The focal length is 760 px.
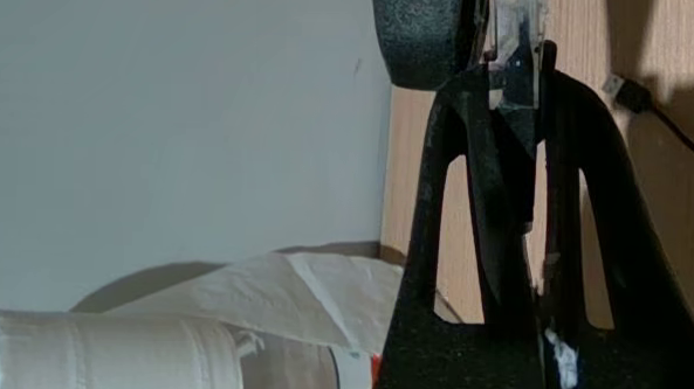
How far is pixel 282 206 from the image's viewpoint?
54.2cm

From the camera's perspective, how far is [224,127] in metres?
0.514

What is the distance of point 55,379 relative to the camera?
33.3cm

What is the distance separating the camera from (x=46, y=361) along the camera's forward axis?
13.26 inches

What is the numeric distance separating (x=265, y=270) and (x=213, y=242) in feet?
0.128

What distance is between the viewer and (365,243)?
58.9 centimetres

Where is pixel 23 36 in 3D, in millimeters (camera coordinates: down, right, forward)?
(-87, -174, 434)

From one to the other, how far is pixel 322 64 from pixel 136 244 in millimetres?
191

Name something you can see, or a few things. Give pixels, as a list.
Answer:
- ethernet cable [514, 7]

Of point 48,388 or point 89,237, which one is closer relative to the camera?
point 48,388

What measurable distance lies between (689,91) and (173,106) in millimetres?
308

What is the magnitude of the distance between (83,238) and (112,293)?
0.036 meters

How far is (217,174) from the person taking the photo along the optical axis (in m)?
0.508

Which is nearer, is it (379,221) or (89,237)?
(89,237)

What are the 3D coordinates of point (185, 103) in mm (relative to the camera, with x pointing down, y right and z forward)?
(-59, -100, 497)

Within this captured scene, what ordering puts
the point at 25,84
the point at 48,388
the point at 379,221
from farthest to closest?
the point at 379,221, the point at 25,84, the point at 48,388

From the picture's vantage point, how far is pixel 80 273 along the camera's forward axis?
451mm

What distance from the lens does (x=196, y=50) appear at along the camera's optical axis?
0.501 m
